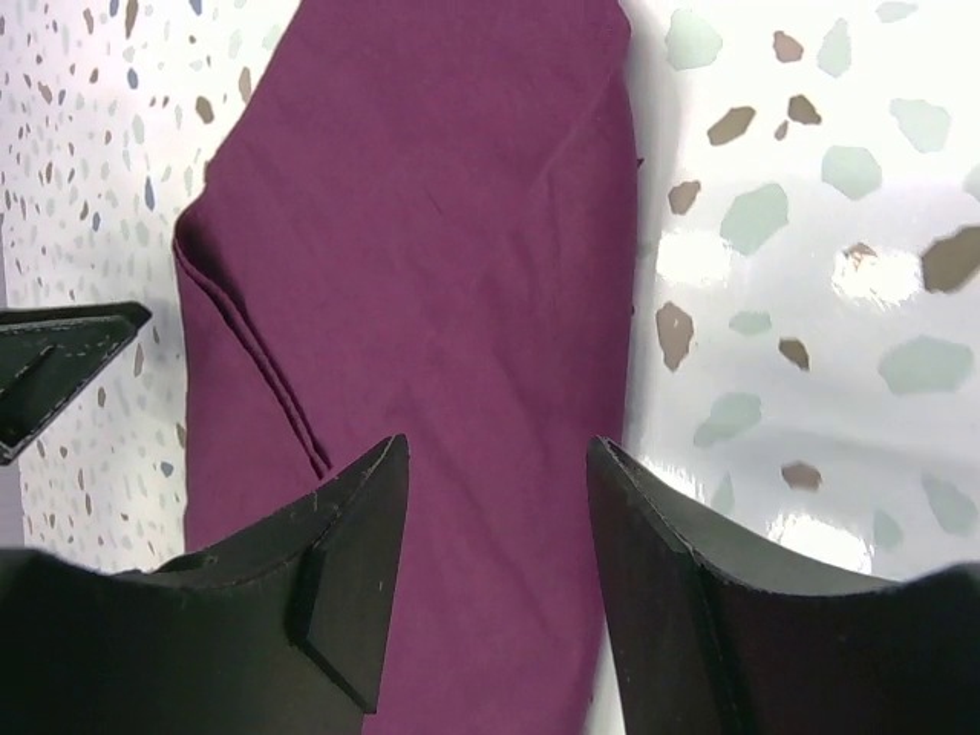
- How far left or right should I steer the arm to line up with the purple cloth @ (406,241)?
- left by 39 millimetres
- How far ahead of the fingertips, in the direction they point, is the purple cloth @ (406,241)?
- 121 millimetres
